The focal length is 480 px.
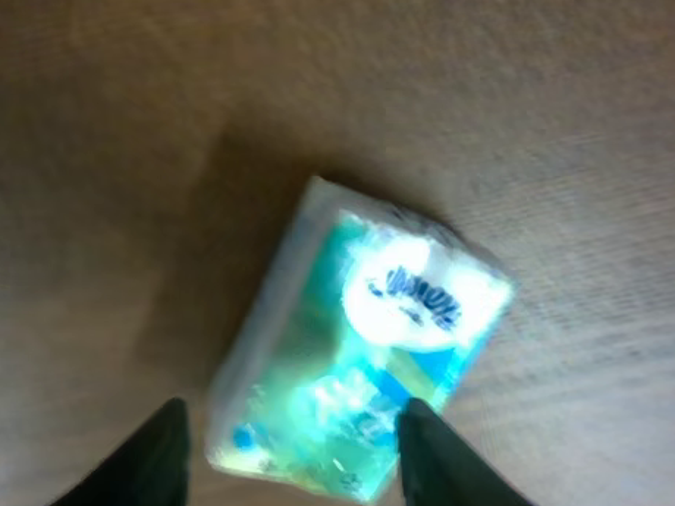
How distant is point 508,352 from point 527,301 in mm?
19

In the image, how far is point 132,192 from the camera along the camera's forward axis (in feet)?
0.38

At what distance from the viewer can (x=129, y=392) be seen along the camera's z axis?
13.6 cm

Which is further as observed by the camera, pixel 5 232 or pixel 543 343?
pixel 543 343

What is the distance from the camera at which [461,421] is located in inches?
6.54

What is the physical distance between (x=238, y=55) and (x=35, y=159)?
2.16 inches

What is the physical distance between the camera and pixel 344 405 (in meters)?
0.11

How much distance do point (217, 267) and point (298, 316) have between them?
0.119 ft

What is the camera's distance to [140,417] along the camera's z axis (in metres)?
0.14

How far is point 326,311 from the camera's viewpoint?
101mm

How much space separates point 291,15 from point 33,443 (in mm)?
142

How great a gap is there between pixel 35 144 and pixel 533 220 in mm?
134

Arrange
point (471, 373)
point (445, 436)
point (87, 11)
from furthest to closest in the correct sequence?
point (471, 373), point (87, 11), point (445, 436)

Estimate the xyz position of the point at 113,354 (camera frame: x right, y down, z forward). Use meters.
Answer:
(-0.064, 0.029, 0.130)

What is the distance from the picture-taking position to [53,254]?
0.12 meters

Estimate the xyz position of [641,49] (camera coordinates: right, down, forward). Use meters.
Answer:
(0.078, -0.053, 0.131)

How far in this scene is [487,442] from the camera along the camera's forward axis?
0.565 ft

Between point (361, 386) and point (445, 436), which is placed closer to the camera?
point (445, 436)

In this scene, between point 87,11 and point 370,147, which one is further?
point 370,147

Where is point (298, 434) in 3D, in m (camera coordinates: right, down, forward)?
(-0.009, 0.042, 0.110)

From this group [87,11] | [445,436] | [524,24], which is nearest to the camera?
[445,436]

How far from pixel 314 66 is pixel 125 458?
0.303ft

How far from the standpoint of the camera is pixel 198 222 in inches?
4.79
